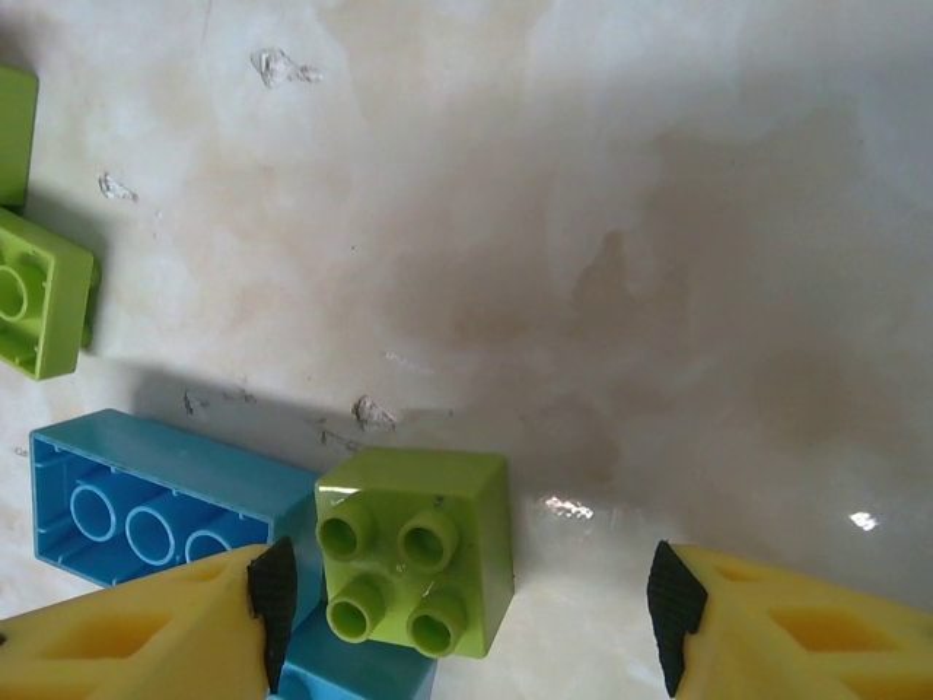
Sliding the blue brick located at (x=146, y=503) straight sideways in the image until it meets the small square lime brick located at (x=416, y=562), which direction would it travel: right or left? right
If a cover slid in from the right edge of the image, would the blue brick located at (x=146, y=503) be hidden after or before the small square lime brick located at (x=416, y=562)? after
